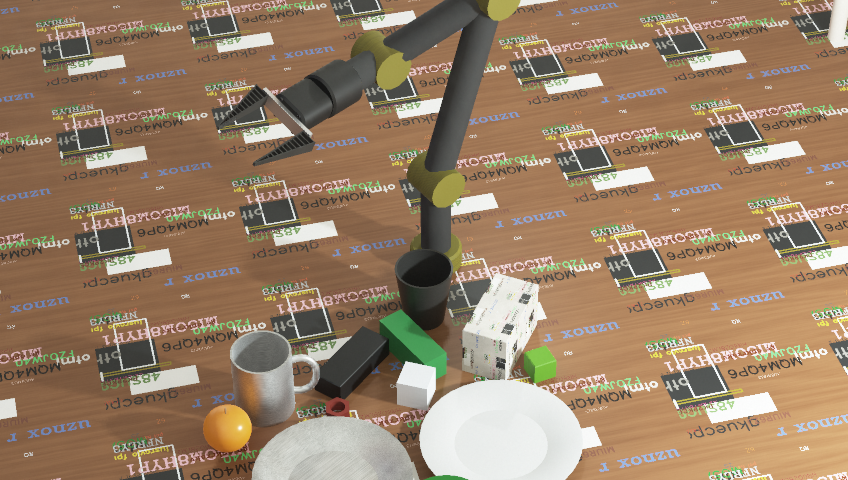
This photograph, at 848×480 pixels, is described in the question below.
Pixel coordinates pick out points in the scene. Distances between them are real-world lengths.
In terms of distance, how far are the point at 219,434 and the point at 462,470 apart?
0.327 meters

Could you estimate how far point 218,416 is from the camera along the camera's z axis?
8.470 feet

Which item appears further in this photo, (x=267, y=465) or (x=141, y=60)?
(x=141, y=60)

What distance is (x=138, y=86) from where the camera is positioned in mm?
3220

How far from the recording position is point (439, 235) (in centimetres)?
282.8

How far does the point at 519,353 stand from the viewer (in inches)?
107.80

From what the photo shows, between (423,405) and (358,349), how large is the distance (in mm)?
127

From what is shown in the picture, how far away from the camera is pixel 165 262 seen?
289.6 cm

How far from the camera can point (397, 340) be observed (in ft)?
8.913

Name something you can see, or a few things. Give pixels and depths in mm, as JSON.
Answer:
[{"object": "block", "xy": [352, 363], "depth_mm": 2689}, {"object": "mug", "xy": [267, 377], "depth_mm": 2582}]

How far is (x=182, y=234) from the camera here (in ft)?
9.655

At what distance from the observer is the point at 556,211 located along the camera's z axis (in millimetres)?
2977

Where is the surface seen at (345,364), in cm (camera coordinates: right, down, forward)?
(-10.9, 17.3, 268.7)

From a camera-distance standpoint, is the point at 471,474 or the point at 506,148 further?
the point at 506,148

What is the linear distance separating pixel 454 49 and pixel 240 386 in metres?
0.912

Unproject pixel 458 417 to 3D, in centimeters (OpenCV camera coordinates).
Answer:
(4.7, 24.3, 264.7)

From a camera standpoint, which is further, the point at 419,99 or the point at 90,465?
the point at 419,99

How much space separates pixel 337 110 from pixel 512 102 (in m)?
0.646
